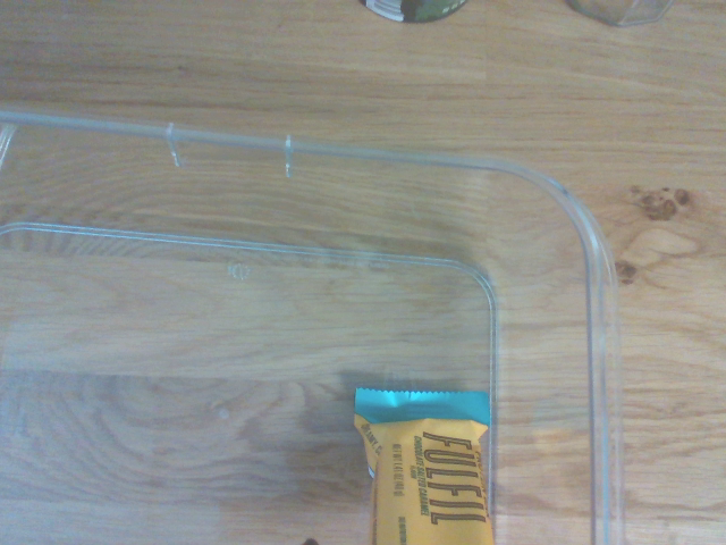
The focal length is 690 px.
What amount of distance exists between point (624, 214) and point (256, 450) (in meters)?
0.198

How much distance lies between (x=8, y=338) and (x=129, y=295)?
5.1cm

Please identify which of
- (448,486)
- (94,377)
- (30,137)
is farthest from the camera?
(30,137)

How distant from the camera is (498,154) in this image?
0.326 metres

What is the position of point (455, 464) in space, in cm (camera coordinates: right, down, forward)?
(3.3, 7.3, 25.3)

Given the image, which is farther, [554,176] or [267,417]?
[554,176]

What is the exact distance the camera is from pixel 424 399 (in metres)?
0.287

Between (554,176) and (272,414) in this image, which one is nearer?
(272,414)

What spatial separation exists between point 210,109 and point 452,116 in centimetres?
11.3

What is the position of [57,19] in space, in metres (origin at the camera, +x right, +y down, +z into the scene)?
(-0.143, -0.115, 0.324)

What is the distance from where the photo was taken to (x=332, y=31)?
335mm

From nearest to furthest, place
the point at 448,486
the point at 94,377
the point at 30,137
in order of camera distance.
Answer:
the point at 448,486, the point at 94,377, the point at 30,137

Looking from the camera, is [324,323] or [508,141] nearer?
[324,323]

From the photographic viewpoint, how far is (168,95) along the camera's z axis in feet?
1.047

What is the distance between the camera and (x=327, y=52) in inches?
13.07

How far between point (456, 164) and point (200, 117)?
120mm

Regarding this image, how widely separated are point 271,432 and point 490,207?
0.461 feet

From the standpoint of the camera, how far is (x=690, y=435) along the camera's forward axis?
0.302 meters

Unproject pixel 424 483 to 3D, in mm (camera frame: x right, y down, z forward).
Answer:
(21, 76, 241)

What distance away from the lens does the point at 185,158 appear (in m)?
0.312

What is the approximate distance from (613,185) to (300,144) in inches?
5.85

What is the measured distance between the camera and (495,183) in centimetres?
32.2

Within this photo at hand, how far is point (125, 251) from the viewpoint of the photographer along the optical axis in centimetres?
29.9
